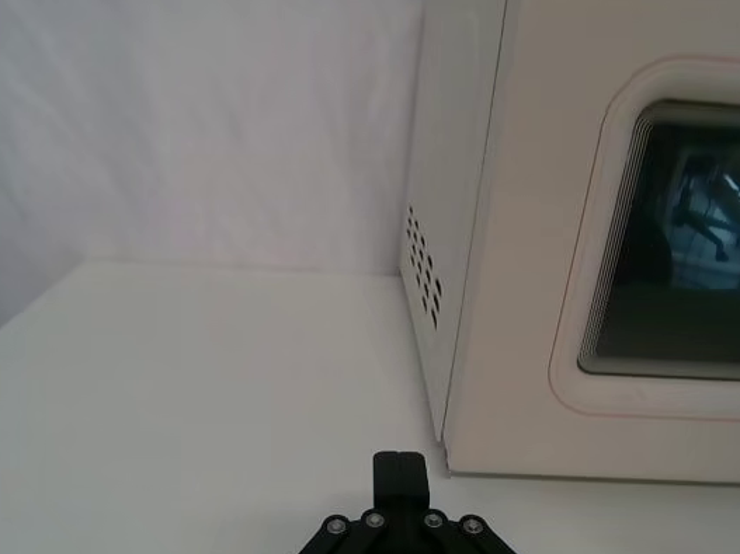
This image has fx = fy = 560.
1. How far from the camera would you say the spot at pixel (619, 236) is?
23.2 centimeters
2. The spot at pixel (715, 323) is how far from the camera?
25.4 centimeters
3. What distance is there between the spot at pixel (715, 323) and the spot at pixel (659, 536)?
10.4 centimeters
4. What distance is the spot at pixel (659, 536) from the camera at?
26.2 centimeters
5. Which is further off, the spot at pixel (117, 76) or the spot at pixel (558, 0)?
the spot at pixel (117, 76)
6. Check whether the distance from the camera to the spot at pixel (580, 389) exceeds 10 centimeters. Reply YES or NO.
YES
